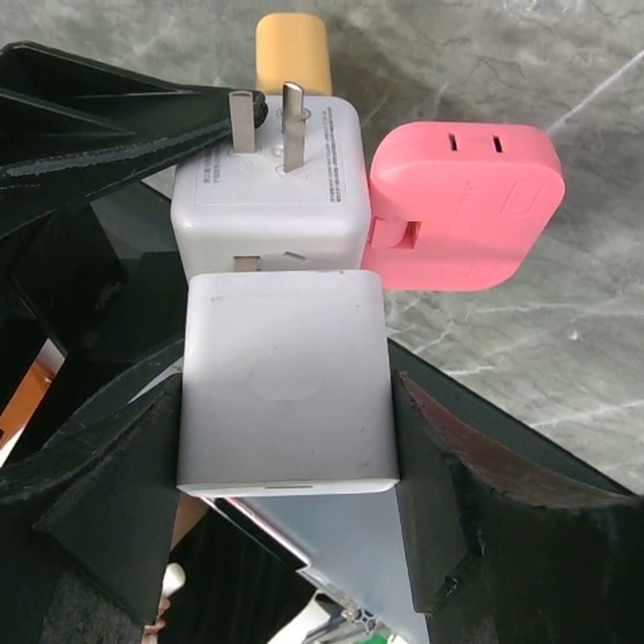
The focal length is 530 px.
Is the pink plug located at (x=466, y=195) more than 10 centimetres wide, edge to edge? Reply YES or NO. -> NO
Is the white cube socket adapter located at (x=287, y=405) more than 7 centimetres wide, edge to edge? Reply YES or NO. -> NO
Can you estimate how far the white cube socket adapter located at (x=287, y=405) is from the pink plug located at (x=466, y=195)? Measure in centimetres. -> Roughly 7.4 centimetres.
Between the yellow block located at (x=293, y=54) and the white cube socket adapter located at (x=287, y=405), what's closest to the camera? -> Closer: the white cube socket adapter
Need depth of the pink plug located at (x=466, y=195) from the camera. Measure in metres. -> It's about 0.144 metres away.
